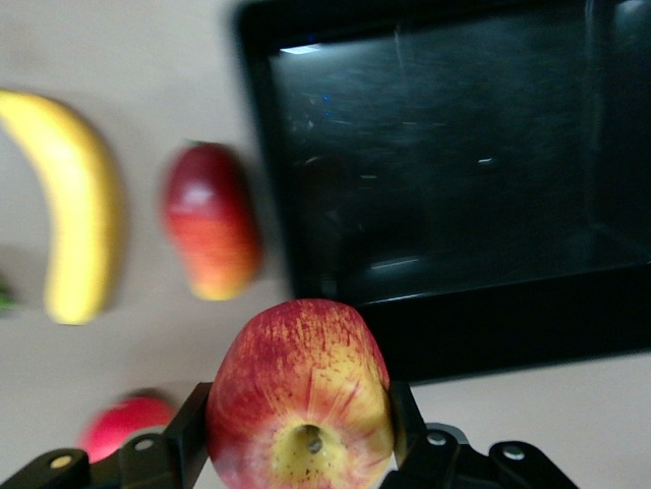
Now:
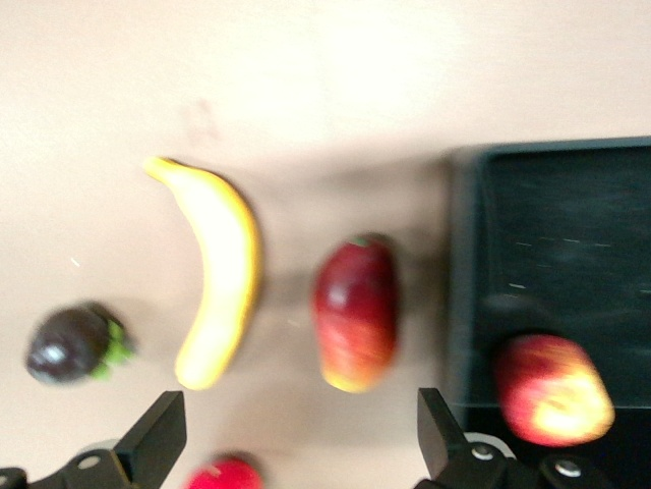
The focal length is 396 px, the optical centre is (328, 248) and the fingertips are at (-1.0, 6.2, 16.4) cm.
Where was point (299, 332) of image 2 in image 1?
[173, 256]
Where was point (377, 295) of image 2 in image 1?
[224, 193]
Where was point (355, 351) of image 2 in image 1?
[216, 254]
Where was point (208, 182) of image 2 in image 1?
[39, 105]
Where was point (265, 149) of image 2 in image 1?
[95, 67]
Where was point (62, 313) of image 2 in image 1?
out of view
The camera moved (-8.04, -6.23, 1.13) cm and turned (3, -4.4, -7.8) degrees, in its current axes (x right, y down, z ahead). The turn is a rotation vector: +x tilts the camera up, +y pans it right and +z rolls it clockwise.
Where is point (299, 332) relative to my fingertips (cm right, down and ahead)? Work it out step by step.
Same point in image 1: (173, 256)
Lens distortion: small
Without the rotation = (173, 256) rotated by (-3, 4.4, 7.8) degrees = (206, 258)
Parallax in x = 206 - 299 = -93 px
Pixels from centre = 206 - 328 = -122 px
Depth = (focal length * move right - pixels from centre * move ahead) / parallax = (396 * (-8.04) - (-122) * 1.13) / (-93) = (-3183.84 - (-137.86)) / (-93) = -3045.98 / (-93) = 32.8 cm
Right of the camera = (x - centre x) * depth / focal length = (299 - 328) * 32.8 / 396 = -2.4 cm
Down from the camera = (y - centre y) * depth / focal length = (332 - 248) * 32.8 / 396 = 7.0 cm
Offset = (right, down, depth) - fingertips = (-2.4, 7.0, 32.8) - (-1.0, 6.2, 16.4) = (-1.4, 0.8, 16.4) cm
Between the fingers? no
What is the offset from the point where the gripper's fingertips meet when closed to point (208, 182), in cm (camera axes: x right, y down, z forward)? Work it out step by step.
Same point in image 1: (39, 105)
Lens distortion: small
Without the rotation = (39, 105) rotated by (-3, 4.4, 7.8) degrees = (107, 101)
Parallax in x = 107 - 208 = -101 px
Pixels from centre = 107 - 328 = -221 px
Depth = (focal length * move right - pixels from centre * move ahead) / parallax = (396 * (-8.04) - (-221) * 1.13) / (-101) = (-3183.84 - (-249.73)) / (-101) = -2934.11 / (-101) = 29.1 cm
Right of the camera = (x - centre x) * depth / focal length = (208 - 328) * 29.1 / 396 = -8.8 cm
Down from the camera = (y - centre y) * depth / focal length = (182 - 248) * 29.1 / 396 = -4.9 cm
Offset = (right, down, depth) - fingertips = (-8.8, -4.9, 29.1) - (-1.0, 6.2, 16.4) = (-7.8, -11.1, 12.7) cm
Between the fingers? no
